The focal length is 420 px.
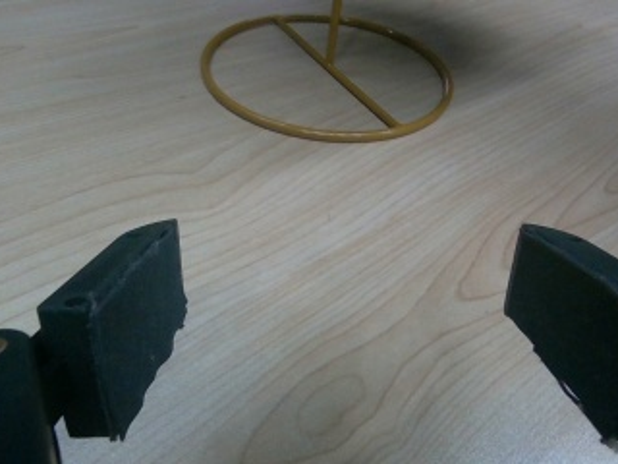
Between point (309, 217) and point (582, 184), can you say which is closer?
point (309, 217)

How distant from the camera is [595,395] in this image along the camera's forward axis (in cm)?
7.3

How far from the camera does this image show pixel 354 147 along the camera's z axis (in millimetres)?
223

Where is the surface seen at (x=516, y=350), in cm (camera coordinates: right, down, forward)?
(7.4, 4.2, 14.8)

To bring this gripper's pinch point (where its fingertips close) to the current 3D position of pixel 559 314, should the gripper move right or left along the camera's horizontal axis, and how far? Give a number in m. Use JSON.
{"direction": "right", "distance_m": 0.040}

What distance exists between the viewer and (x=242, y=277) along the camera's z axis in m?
0.16

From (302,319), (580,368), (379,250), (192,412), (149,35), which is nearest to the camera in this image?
(580,368)

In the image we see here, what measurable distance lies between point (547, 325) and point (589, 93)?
0.28 m

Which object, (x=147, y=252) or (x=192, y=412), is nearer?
(x=147, y=252)

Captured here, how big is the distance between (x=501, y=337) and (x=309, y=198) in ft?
0.32

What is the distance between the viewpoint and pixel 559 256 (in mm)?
82

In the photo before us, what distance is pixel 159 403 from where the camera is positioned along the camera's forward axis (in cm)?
12.7

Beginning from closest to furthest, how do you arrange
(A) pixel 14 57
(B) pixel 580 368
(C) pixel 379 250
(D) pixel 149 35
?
(B) pixel 580 368 → (C) pixel 379 250 → (A) pixel 14 57 → (D) pixel 149 35

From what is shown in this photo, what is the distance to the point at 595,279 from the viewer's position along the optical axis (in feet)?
0.24

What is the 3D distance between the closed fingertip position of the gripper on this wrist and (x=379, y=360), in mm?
48

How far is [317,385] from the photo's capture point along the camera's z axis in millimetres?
134

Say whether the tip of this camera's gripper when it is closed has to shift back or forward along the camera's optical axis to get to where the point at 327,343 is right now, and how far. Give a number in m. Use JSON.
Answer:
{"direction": "forward", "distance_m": 0.031}

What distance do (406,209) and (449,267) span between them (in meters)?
0.04

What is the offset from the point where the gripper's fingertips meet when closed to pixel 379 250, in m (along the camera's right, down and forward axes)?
(0.020, 0.000, 0.062)

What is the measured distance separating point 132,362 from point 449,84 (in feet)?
0.88

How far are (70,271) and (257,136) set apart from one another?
11.3cm

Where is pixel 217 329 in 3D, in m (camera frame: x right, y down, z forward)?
(-0.032, 0.034, 0.145)

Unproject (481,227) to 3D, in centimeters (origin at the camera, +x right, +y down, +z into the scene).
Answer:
(7.8, -0.2, 18.9)

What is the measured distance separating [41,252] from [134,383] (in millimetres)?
116

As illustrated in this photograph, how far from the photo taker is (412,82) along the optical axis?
279 mm

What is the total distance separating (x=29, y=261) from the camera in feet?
0.52

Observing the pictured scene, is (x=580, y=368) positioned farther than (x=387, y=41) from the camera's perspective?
No
